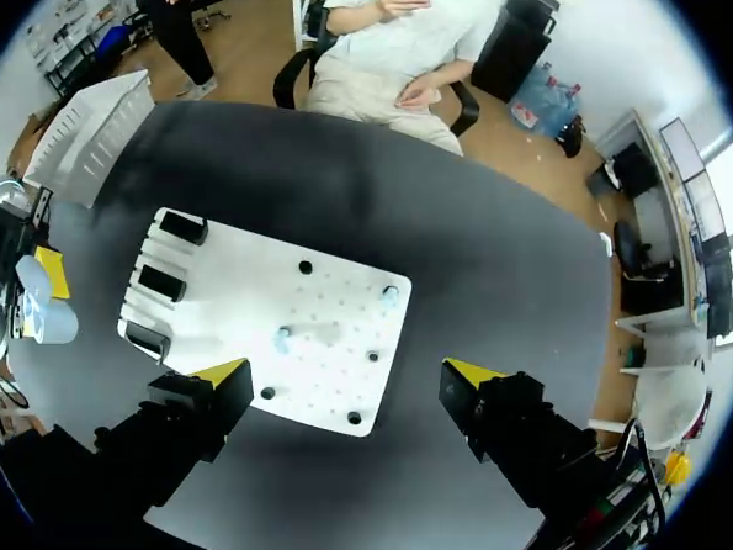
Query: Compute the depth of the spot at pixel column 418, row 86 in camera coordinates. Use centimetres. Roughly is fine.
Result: It's 55 cm away.
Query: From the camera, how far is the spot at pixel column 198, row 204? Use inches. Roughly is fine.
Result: It's roughly 10 in from the lens.
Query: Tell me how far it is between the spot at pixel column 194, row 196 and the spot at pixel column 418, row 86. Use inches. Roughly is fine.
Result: About 24 in apart.
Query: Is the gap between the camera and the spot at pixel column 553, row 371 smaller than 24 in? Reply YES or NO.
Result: YES
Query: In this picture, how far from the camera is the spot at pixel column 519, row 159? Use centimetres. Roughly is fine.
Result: Roughly 128 cm from the viewpoint.
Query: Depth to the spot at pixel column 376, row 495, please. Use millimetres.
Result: The camera is 202 mm from the spot at pixel column 376, row 495.
